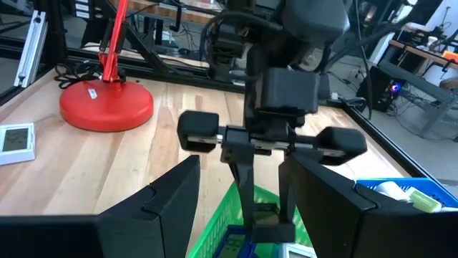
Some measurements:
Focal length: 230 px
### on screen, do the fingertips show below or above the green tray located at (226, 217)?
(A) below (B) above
(B)

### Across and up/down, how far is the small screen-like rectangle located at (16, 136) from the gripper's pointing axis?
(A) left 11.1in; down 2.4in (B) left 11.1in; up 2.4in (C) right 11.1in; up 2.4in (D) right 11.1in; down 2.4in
(A)

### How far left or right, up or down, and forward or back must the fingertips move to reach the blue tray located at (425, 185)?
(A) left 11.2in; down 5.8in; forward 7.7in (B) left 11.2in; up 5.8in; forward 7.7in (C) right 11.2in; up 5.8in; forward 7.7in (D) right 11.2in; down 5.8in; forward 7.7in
(D)

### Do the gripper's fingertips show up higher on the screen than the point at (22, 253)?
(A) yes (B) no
(A)

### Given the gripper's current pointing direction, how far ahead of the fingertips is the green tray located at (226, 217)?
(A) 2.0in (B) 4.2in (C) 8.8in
(B)

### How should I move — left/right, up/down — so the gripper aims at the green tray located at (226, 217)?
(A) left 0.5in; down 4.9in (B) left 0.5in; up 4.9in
(A)

